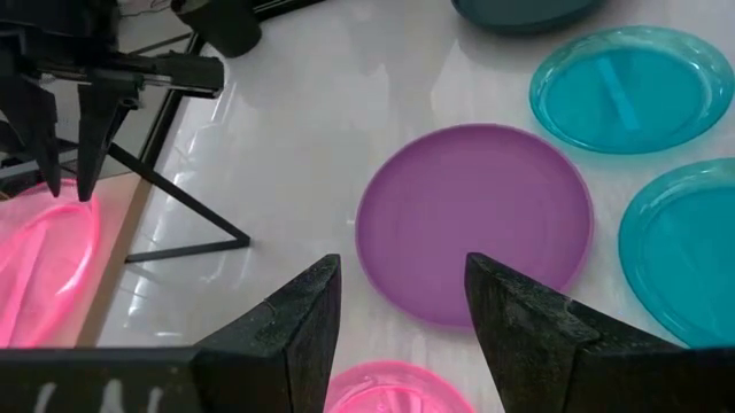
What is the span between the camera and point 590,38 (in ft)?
1.276

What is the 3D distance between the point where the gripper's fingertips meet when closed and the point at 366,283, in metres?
0.239

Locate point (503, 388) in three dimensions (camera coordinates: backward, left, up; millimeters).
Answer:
(-84, -30, -40)

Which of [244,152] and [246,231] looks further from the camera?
[244,152]

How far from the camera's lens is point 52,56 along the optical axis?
21.3 cm

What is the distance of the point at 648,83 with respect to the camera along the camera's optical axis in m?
0.347

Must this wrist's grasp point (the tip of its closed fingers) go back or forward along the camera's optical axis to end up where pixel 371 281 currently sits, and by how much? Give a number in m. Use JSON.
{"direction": "forward", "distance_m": 0.207}

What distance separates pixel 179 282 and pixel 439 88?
37.1cm

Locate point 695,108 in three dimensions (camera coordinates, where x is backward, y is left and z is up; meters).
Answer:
(-0.320, -0.283, 0.089)

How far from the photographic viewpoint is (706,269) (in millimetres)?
262

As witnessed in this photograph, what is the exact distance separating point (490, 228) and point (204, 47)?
614 mm

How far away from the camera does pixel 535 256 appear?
0.972 ft

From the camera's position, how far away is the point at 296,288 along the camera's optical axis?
0.267 ft

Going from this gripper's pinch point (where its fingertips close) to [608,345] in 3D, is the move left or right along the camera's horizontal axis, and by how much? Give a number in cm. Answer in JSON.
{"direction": "right", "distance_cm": 2.7}

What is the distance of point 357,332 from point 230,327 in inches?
10.77

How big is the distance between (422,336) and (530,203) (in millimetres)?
146

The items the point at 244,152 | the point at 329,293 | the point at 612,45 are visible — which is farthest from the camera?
the point at 244,152

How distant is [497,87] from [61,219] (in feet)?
1.401

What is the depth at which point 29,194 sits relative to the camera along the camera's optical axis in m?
0.327

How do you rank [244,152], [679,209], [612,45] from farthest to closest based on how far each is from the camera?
[244,152] → [612,45] → [679,209]

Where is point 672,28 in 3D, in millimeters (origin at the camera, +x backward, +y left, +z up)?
(-370, -303, 183)

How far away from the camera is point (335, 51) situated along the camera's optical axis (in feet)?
1.753

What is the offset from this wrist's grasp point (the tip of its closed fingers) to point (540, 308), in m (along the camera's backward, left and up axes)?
(0.038, -0.023, 0.000)

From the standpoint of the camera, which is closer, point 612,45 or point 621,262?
point 621,262

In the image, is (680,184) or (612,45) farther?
(612,45)

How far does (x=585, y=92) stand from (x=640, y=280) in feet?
0.638

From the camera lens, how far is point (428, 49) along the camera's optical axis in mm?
471
